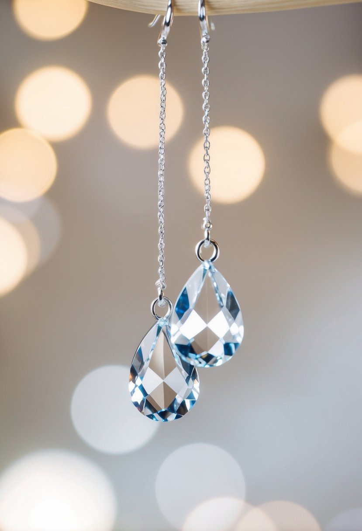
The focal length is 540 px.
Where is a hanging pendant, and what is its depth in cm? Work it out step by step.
Position in the image: (207, 316)
Edge pixels: (206, 366), (211, 240)
Size in pixels = √((211 − 206)² + (366 − 240)²) = 126 px
Physical size ≈ 2.2 cm
Depth = focal length × physical size ÷ size in pixels = 540 × 2.2 ÷ 126 = 9.4 cm
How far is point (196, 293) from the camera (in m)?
0.096
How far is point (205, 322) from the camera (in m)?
0.094
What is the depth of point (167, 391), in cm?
10.1
